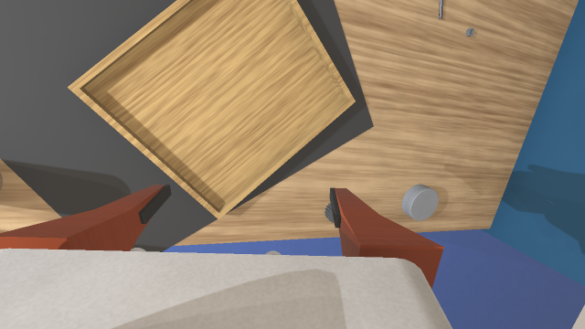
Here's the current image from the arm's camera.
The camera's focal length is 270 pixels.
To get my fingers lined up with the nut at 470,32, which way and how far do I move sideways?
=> My estimate is 25 cm to the right.
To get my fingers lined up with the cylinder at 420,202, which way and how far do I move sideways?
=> My estimate is 21 cm to the right.
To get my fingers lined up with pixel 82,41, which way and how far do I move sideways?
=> My estimate is 17 cm to the left.
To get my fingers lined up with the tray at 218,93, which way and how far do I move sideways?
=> My estimate is 6 cm to the left.
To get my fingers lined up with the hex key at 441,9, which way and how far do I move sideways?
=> My estimate is 20 cm to the right.
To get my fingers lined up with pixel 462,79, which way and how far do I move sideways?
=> My estimate is 26 cm to the right.
